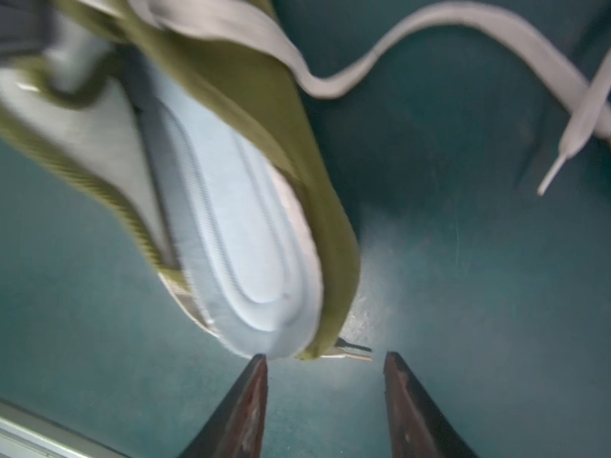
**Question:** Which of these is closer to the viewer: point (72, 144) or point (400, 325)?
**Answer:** point (72, 144)

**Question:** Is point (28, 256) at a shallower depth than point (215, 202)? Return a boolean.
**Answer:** false

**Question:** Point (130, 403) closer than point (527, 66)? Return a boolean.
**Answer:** false

